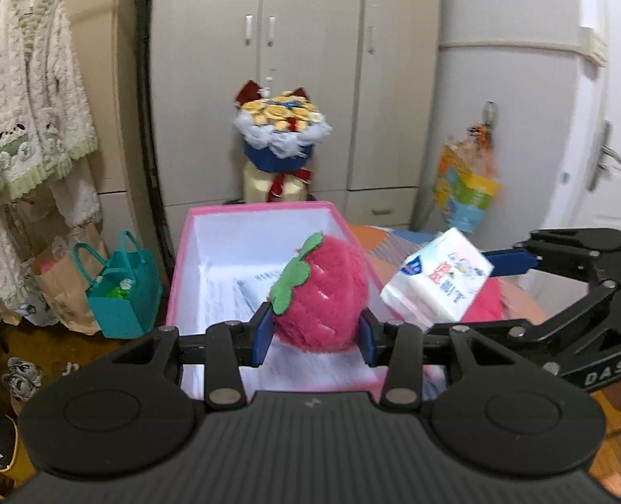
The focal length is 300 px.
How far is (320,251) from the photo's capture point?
0.469ft

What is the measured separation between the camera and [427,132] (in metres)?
1.112

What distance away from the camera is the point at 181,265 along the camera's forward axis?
0.302 metres

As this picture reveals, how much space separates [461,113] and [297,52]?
0.626m

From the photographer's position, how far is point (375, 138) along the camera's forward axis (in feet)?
3.498

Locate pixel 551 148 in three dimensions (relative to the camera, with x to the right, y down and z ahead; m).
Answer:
(0.639, -0.265, 0.566)

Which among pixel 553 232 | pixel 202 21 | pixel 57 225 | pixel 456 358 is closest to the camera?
pixel 456 358

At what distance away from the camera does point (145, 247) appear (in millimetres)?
1151

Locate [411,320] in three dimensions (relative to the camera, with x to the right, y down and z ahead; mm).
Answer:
(52, 36, 148)

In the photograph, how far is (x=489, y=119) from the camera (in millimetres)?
778

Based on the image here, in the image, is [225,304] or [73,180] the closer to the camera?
[225,304]

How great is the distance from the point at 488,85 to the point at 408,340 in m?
1.037

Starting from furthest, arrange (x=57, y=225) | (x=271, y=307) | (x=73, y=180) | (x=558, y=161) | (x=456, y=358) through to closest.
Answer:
(x=57, y=225) → (x=73, y=180) → (x=558, y=161) → (x=271, y=307) → (x=456, y=358)

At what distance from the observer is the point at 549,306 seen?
839 millimetres

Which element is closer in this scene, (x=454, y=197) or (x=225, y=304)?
(x=225, y=304)

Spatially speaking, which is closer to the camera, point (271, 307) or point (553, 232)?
point (271, 307)

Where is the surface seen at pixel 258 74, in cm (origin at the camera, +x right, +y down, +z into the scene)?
(-16.6, -56.4, 82.8)

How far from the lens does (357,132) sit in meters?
1.034

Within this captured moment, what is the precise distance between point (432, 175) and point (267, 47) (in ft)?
2.698

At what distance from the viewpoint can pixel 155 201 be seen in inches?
42.66

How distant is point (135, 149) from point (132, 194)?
0.602 ft

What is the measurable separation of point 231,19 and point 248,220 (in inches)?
29.21

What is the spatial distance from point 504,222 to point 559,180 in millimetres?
249
